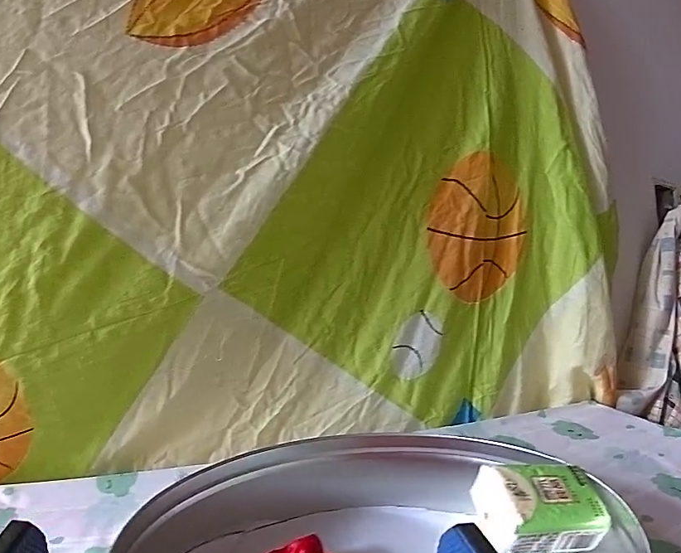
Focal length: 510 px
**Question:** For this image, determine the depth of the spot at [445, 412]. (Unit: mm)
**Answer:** 549 mm.

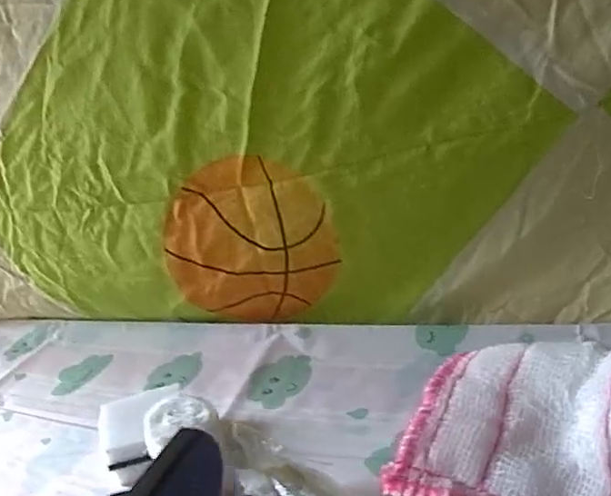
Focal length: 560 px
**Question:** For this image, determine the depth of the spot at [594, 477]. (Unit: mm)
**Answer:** 153 mm.

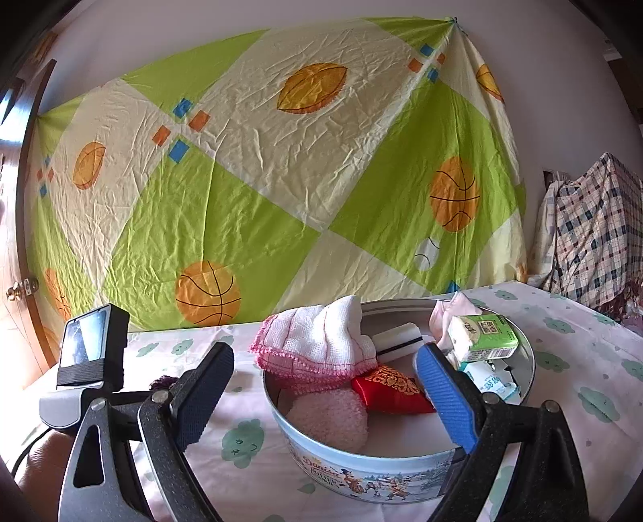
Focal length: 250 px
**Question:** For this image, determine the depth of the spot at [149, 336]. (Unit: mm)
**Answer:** 468 mm.

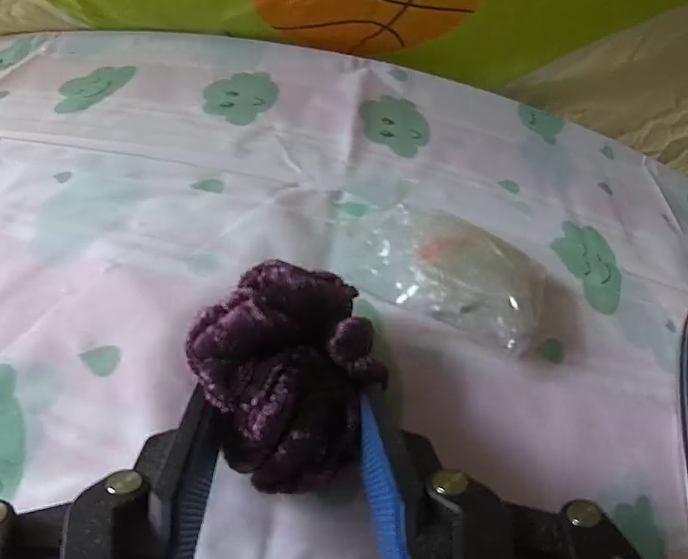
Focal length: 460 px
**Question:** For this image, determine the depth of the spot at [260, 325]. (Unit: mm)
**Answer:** 110 mm.

